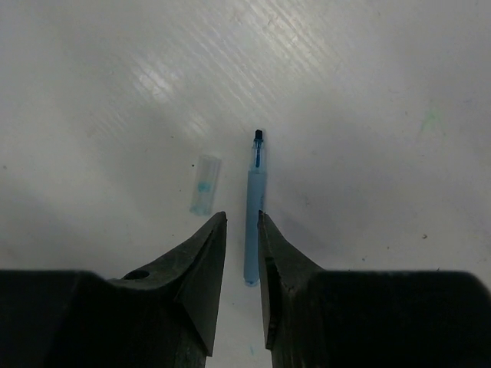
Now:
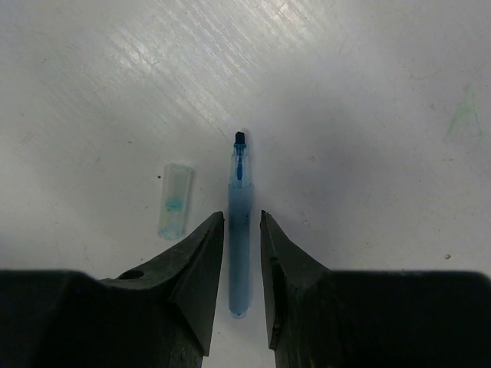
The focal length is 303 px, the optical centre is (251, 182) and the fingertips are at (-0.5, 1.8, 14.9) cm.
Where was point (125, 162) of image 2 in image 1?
[167, 153]
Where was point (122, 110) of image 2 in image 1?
[168, 112]
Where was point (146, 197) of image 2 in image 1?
[182, 181]
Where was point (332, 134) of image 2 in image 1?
[330, 133]
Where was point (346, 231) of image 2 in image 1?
[342, 214]
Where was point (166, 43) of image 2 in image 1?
[206, 62]
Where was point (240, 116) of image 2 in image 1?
[259, 117]
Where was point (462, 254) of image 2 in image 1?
[436, 234]
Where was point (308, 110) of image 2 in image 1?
[312, 114]
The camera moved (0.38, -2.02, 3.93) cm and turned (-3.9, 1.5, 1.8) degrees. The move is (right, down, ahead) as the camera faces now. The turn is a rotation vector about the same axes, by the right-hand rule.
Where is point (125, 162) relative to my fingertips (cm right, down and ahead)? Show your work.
Match in image 1: (167, 153)
Lens distortion: small
With the camera's turn undone = (167, 153) rotated by (3.9, -1.5, -1.8) degrees = (156, 135)
Parallax in x = 156 − 125 = 31 px
Pixels from centre = 156 − 251 = -95 px
Depth = (focal length × move right − pixels from centre × move ahead) / parallax = (303 × 0.38 − (-95) × 3.93) / 31 = (115.14 − (-373.35)) / 31 = 488.49 / 31 = 15.8 cm
Right of the camera = (x − centre x) × depth / focal length = (125 − 251) × 15.8 / 303 = -6.6 cm
Down from the camera = (y − centre y) × depth / focal length = (162 − 182) × 15.8 / 303 = -1.0 cm
Offset = (right, down, depth) − fingertips = (-6.6, -1.0, 15.8) − (-0.5, 1.8, 14.9) = (-6.1, -2.8, 0.9) cm
Between the fingers? no
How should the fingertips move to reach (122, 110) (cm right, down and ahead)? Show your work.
Match in image 1: (168, 112)
Lens distortion: small
With the camera's turn undone = (168, 112) rotated by (3.9, -1.5, -1.8) degrees = (155, 92)
Parallax in x = 155 − 122 = 33 px
Pixels from centre = 155 − 251 = -96 px
Depth = (focal length × move right − pixels from centre × move ahead) / parallax = (303 × 0.38 − (-96) × 3.93) / 33 = (115.14 − (-377.28)) / 33 = 492.42 / 33 = 14.9 cm
Right of the camera = (x − centre x) × depth / focal length = (122 − 251) × 14.9 / 303 = -6.3 cm
Down from the camera = (y − centre y) × depth / focal length = (110 − 182) × 14.9 / 303 = -3.5 cm
Offset = (right, down, depth) − fingertips = (-6.3, -3.5, 14.9) − (-0.5, 1.8, 14.9) = (-5.8, -5.3, 0.0) cm
Between the fingers? no
